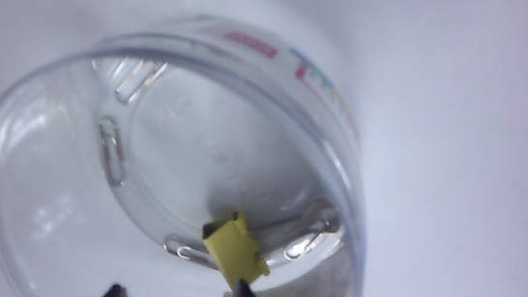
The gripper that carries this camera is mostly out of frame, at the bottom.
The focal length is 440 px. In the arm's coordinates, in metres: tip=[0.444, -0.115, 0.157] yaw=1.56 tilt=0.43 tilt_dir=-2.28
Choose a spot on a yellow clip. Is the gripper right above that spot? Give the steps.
Yellow clip: pixel (230, 243)
Going straight down, the gripper lands at: (263, 180)
Offset right in the image ≈ -0.008 m
Offset up in the image ≈ -0.021 m
Image right, in the arm's axes = (cos(yaw), sin(yaw)) = (cos(1.56), sin(1.56)) = (0.011, 1.000)
Image up, in the arm's axes = (-sin(yaw), cos(yaw)) = (-1.000, 0.011)
Move = offset right · image right + offset up · image up = -0.008 · (0.011, 1.000) + (-0.021) · (-1.000, 0.011) = (0.021, -0.008) m
Target = tip + move = (0.444, -0.115) + (0.021, -0.008) = (0.465, -0.123) m
Length of the move = √(0.021² + (-0.008)²) = 0.022 m
Lined up (within 0.02 m)? 0.022 ≥ 0.02, so no
